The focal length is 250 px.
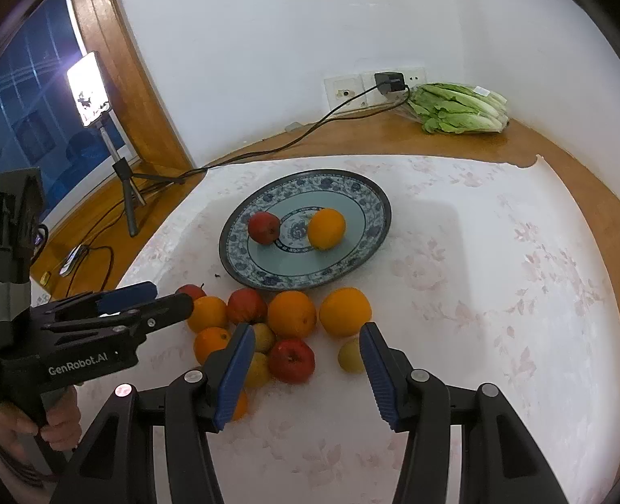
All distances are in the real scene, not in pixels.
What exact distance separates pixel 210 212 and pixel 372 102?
0.438 m

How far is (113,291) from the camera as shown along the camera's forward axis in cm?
15.4

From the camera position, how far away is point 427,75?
0.460 m

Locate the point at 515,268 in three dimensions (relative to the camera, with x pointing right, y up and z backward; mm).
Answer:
(179, -12, -163)

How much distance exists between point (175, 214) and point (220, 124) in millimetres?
229

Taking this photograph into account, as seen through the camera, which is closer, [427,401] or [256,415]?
[427,401]

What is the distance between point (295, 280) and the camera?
0.207 metres

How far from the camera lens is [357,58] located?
0.419 metres

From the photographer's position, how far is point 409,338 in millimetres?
158

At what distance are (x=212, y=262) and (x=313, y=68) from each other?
1.461ft

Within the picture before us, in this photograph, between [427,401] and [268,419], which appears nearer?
[427,401]

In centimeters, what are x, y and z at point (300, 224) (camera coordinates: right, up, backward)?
(-0.9, 2.8, -25.9)

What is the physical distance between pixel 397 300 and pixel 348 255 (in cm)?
5.8

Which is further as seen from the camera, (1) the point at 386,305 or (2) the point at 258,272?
(2) the point at 258,272

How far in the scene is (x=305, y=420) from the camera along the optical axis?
0.136 m

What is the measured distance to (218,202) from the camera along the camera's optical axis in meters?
0.343

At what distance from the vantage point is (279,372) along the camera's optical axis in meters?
0.143

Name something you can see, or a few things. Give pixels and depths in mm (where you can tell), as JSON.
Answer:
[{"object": "red apple", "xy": [264, 228], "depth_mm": 232}, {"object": "blue-patterned plate", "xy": [373, 199], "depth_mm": 247}, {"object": "lit phone", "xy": [88, 87]}, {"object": "small yellow-green fruit", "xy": [349, 355], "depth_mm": 145}, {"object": "orange", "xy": [326, 228], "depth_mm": 211}]
